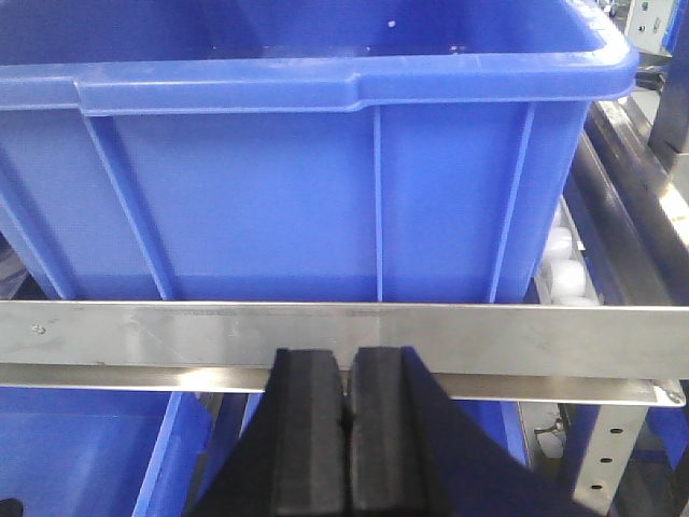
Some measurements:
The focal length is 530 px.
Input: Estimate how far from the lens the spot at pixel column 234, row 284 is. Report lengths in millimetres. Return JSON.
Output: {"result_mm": 338}
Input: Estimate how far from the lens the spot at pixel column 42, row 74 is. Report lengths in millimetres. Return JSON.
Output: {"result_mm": 240}
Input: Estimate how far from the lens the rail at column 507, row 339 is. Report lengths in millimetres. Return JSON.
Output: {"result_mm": 331}
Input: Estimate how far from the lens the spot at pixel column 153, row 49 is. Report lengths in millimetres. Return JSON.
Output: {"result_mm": 536}
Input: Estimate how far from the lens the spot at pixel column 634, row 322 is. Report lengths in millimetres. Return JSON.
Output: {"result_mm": 317}
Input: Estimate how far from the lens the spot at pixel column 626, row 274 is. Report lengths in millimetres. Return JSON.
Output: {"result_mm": 397}
